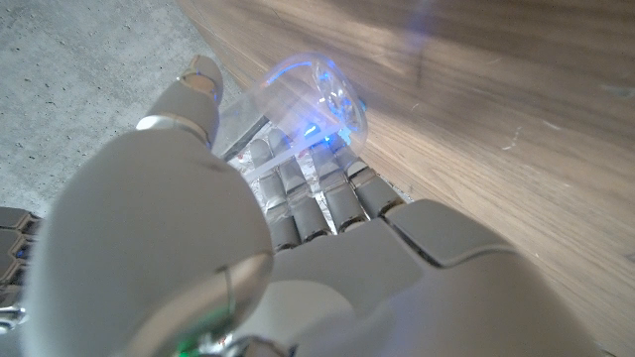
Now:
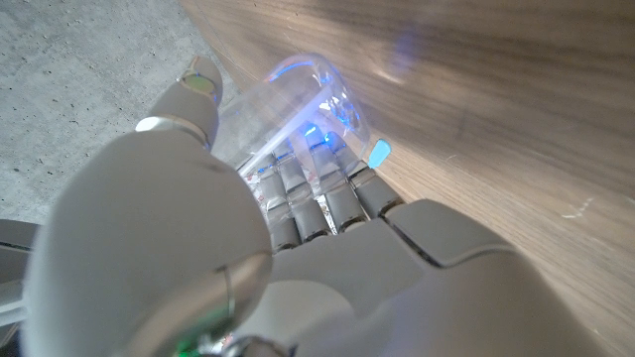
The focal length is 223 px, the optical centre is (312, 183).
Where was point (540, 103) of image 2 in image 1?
[474, 40]
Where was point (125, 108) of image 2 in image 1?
[104, 87]
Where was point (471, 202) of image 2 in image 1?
[435, 150]
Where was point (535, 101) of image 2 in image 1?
[471, 39]
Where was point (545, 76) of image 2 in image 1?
[475, 13]
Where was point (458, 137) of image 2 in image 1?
[418, 85]
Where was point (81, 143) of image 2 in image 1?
[61, 125]
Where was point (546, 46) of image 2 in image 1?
out of view
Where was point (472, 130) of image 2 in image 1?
[428, 76]
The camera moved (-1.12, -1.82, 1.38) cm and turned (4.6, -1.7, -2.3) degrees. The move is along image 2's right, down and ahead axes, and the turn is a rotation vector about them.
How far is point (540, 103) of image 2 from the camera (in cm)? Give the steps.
Match in image 1: (474, 40)
Lens distortion: small, but non-square pixels can throw off triangulation
Estimated depth: about 8.5 cm
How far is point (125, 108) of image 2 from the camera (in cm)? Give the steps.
Match in image 1: (104, 87)
Lens distortion: small, but non-square pixels can throw off triangulation
Estimated depth: about 64.6 cm
